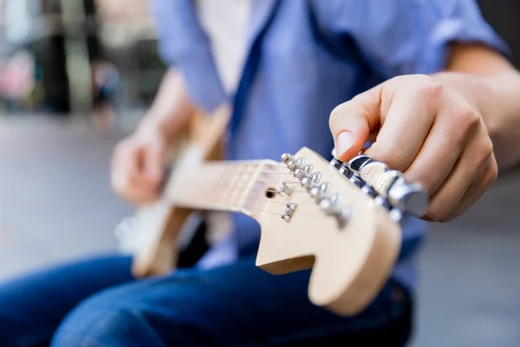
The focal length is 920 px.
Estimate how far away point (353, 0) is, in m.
1.01
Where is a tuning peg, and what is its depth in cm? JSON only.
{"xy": [409, 198], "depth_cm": 58.2}
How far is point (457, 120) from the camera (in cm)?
68.8
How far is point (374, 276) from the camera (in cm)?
58.4
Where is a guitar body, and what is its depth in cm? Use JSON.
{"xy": [165, 211], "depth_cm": 146.3}
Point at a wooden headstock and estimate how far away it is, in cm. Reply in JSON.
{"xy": [329, 240], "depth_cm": 63.2}
